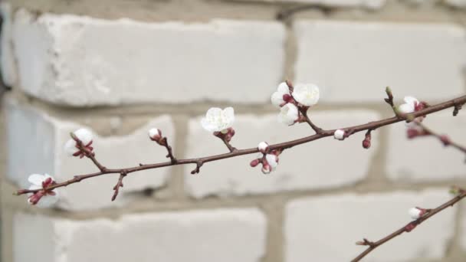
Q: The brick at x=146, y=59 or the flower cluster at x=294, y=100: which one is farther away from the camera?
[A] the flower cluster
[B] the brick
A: [B] the brick
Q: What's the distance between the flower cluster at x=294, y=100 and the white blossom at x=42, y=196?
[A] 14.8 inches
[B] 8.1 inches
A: [B] 8.1 inches
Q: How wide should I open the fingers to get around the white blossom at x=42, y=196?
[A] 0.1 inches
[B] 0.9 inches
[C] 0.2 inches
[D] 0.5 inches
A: [B] 0.9 inches
